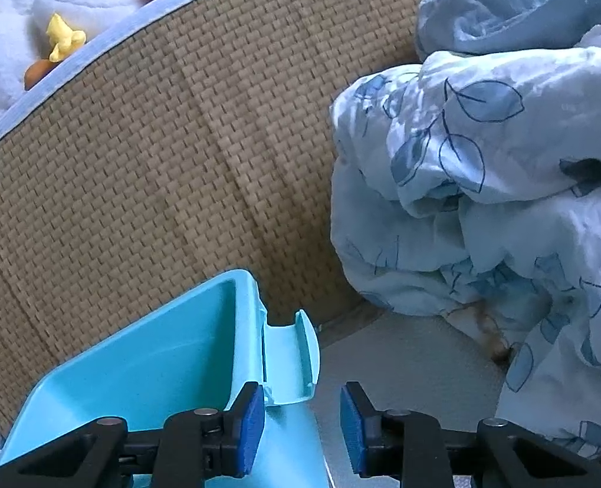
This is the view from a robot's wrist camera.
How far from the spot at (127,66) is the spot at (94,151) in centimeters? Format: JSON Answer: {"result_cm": 10.4}
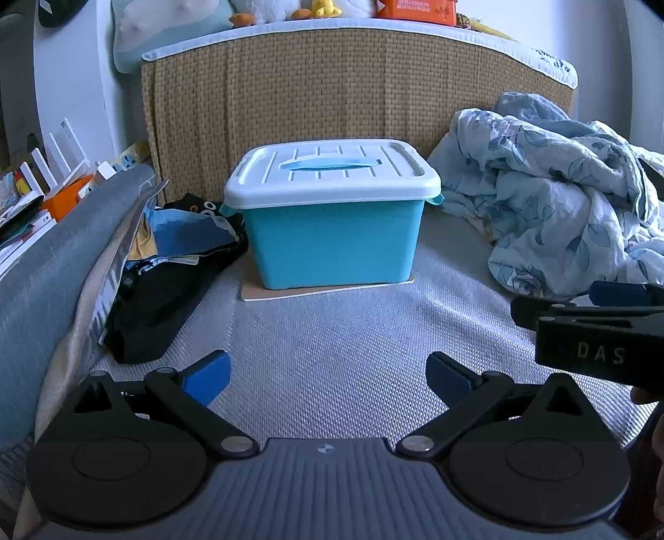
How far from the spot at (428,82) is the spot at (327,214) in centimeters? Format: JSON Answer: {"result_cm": 45.4}
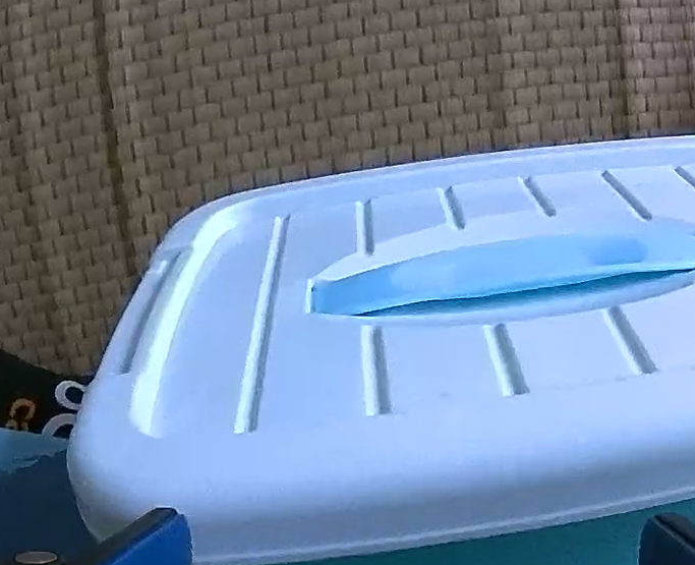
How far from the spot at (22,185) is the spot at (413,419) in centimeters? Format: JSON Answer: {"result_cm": 40.5}
